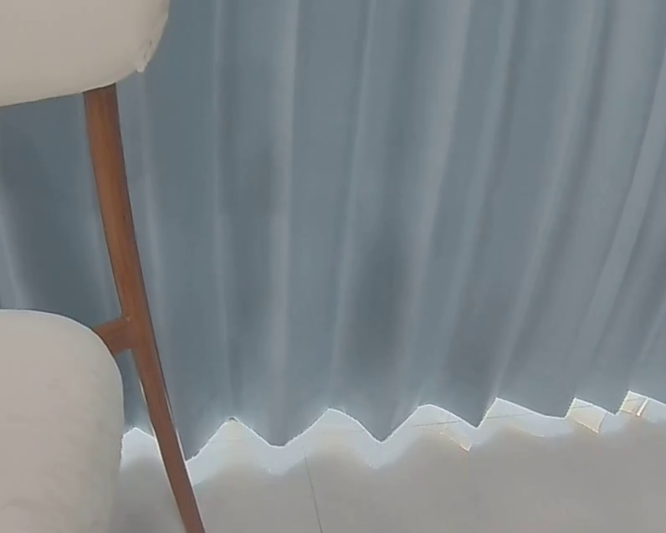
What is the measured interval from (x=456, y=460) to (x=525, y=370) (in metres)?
0.263

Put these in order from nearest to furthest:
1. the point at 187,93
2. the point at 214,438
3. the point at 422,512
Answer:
the point at 187,93 → the point at 422,512 → the point at 214,438

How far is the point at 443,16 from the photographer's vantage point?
53.8cm

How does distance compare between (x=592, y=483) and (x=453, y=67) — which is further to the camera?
(x=592, y=483)

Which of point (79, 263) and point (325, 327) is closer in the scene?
point (79, 263)

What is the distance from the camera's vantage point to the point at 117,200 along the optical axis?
36.7 cm

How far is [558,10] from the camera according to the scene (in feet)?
1.940

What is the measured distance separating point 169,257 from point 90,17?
0.386 metres

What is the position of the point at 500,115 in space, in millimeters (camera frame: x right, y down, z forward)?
(269, -255, 685)

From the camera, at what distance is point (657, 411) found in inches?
37.77

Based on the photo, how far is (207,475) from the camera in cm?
69.6

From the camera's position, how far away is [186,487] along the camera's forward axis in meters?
0.517

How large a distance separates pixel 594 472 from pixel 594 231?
49.5cm

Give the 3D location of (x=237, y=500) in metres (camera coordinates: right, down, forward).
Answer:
(-0.165, 0.387, 0.649)

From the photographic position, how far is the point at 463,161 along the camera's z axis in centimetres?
67.5

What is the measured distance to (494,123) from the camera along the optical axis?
69.0cm

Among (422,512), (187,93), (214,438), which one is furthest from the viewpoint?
(214,438)

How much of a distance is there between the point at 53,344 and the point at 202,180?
14.79 inches

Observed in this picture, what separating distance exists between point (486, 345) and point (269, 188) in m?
0.492

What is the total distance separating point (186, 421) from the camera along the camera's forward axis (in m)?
0.675

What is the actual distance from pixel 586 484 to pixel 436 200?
0.639 m

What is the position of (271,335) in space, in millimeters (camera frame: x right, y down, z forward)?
(-94, 104, 655)

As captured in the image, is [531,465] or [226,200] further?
[531,465]
